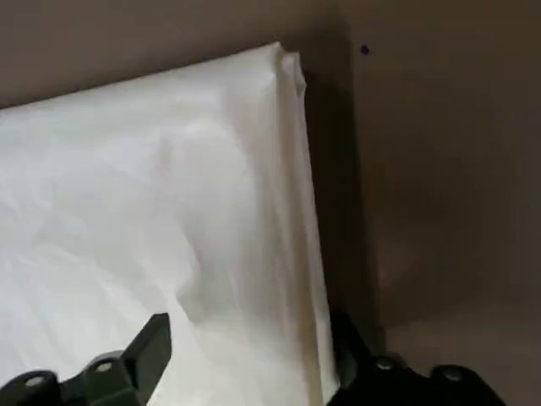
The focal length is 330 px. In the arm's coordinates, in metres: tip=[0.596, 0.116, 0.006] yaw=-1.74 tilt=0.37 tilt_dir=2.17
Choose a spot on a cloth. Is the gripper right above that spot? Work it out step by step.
Cloth: at (170, 187)
Spot straight below the gripper: (253, 319)
Offset right in the picture ≈ -0.031 m
Offset up in the picture ≈ 0.066 m
Picture right, in the arm's axes = (cos(yaw), sin(yaw)) = (cos(-1.74), sin(-1.74)) = (-0.168, -0.986)
Picture up, in the arm's axes = (-sin(yaw), cos(yaw)) = (0.986, -0.168)
Move = offset right × picture right + offset up × picture up = -0.031 × (-0.168, -0.986) + 0.066 × (0.986, -0.168) = (0.070, 0.019) m
New position = tip + move = (0.596, 0.116) + (0.070, 0.019) = (0.666, 0.135) m
Distance to move = √(0.070² + 0.019²) = 0.073 m
Lined up (within 0.02 m)? 0.073 ≥ 0.02, so no
